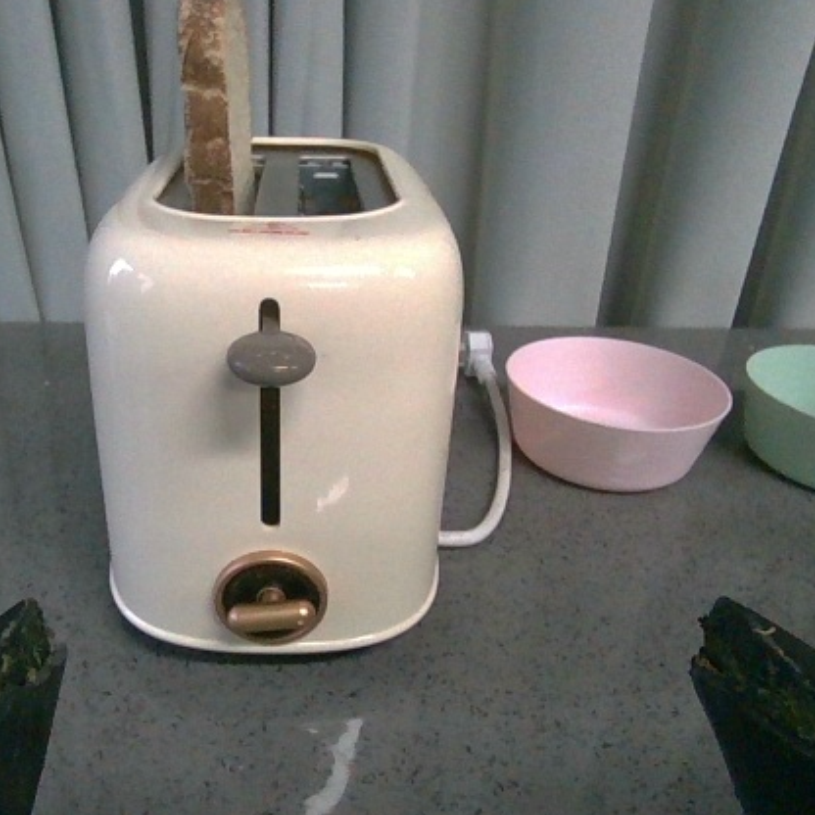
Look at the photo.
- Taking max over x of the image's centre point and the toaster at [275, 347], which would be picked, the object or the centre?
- The centre
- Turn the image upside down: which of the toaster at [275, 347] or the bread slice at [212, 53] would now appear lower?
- The bread slice
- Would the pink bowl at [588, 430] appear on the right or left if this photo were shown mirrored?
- Left
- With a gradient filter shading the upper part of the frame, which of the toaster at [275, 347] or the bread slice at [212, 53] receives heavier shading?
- The bread slice
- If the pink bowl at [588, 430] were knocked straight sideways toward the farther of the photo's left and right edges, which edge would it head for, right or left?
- Left
